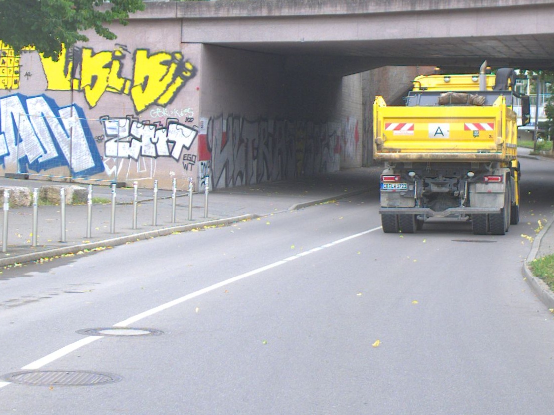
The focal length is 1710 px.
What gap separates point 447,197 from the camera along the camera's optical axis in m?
34.4

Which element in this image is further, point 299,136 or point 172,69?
point 299,136

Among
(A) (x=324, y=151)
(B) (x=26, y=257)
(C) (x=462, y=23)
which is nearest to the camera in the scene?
(B) (x=26, y=257)

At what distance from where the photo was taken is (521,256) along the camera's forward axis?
1101 inches

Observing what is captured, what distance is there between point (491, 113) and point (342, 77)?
40882mm

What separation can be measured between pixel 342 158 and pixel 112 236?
44362 millimetres

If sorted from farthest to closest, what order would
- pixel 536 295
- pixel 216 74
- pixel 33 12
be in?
1. pixel 216 74
2. pixel 33 12
3. pixel 536 295

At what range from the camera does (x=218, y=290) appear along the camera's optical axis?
20.2m

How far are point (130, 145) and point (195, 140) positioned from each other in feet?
7.26

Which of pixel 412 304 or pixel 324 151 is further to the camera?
pixel 324 151

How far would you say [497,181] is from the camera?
3321 centimetres

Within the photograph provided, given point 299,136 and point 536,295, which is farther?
point 299,136

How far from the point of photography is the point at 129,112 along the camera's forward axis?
51.7m

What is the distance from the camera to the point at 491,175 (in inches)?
1323

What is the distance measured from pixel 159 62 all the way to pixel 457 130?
1999cm

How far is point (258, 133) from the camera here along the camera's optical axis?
186 ft

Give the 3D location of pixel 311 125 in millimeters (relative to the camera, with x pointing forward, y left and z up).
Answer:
(66348, -1345, 3173)

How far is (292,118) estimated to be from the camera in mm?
62820

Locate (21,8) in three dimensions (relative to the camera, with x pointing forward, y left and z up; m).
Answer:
(38.64, 5.81, 4.49)

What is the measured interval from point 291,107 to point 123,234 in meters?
32.2

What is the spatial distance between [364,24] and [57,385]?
1455 inches

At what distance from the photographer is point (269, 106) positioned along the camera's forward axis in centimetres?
5846

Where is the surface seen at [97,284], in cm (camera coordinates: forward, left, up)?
(2073, 218, -93)
